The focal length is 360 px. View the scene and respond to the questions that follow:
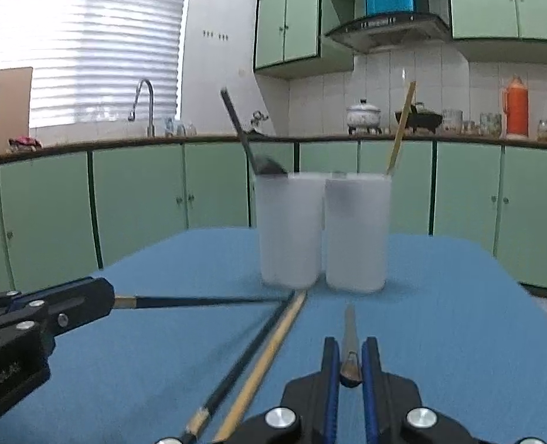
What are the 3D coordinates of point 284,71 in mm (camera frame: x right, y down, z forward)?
(38, -1173, 2647)

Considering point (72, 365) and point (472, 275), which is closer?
point (72, 365)

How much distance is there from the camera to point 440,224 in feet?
5.71

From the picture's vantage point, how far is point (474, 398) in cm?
17.6

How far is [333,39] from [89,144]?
1.68 meters

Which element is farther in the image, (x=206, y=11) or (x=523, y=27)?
(x=206, y=11)

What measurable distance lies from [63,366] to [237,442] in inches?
9.81

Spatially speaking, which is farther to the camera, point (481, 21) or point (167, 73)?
point (167, 73)

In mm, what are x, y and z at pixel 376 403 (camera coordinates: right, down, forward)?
(23, 43, 75)

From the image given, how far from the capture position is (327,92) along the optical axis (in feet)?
8.89

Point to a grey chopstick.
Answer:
(349,333)

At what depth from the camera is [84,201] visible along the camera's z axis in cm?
139.3

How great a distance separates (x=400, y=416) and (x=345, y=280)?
309 mm

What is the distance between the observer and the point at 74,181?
1349mm

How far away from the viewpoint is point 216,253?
54.4 centimetres

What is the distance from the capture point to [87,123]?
181.7 cm

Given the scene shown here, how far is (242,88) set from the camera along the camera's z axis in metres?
2.61

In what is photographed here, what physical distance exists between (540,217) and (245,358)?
1.68 meters
